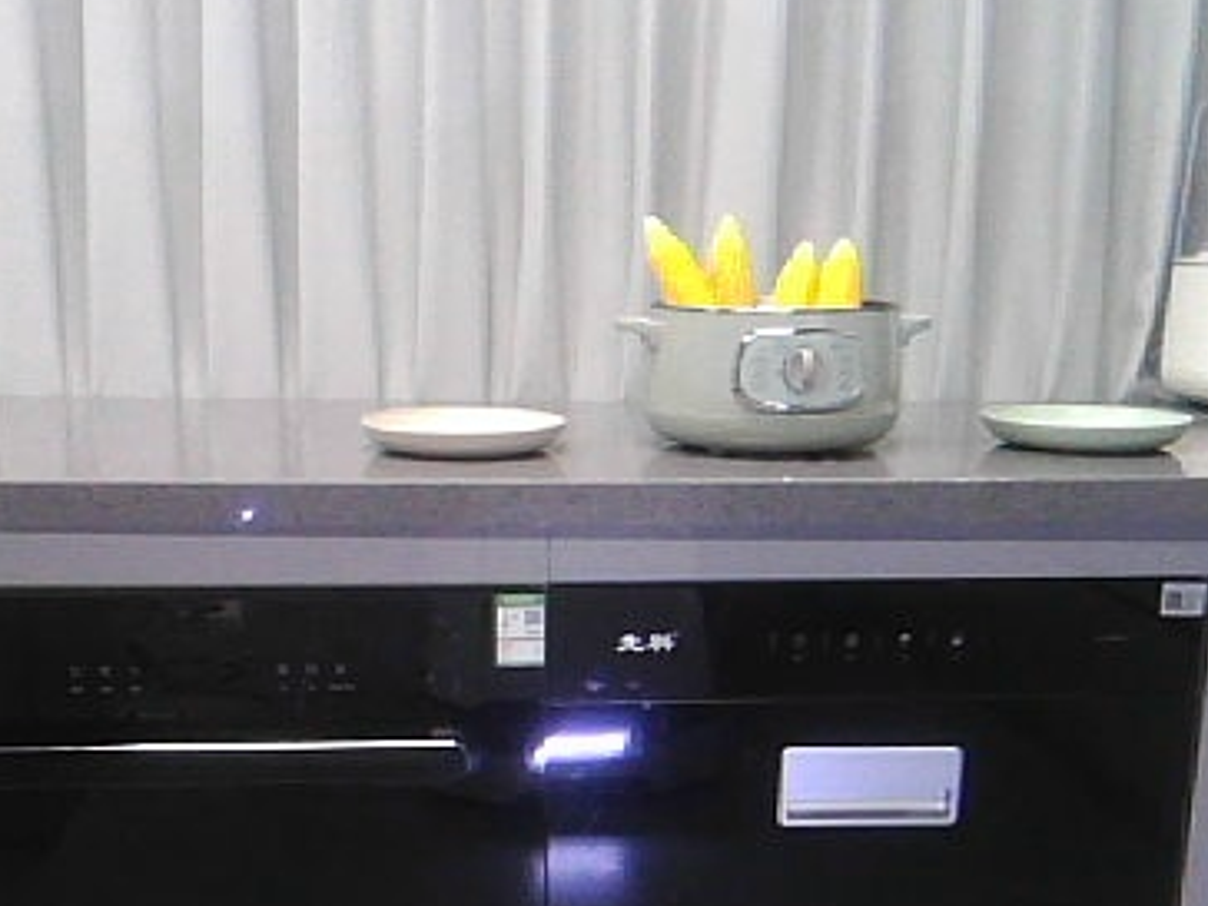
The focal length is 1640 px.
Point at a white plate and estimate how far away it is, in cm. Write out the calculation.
Position in the image: (419, 433)
Edges: (366, 431), (559, 431)
Size in the image = 559 - 366 = 193 px
Real size ≈ 17.6 cm
Distance = focal length · real size / size in the image = 1640 · 17.6 / 193 = 149.6 cm
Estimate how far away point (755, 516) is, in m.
1.390
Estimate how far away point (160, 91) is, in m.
1.885
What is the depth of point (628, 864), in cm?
147.1
